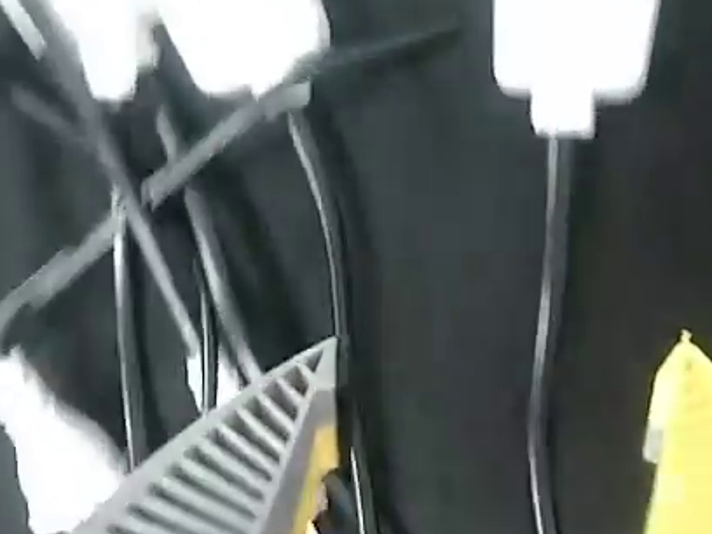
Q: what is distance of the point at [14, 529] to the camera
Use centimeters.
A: Its depth is about 19.7 centimeters.
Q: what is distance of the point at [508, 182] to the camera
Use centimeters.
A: Its depth is about 16.7 centimeters.
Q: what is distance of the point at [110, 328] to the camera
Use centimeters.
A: Its depth is about 18.5 centimeters.
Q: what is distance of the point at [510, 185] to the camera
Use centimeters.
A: Its depth is about 16.7 centimeters.
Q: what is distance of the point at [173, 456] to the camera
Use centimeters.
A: Its depth is about 10.1 centimeters.
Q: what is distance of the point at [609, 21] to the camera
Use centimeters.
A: Its depth is about 14.2 centimeters.
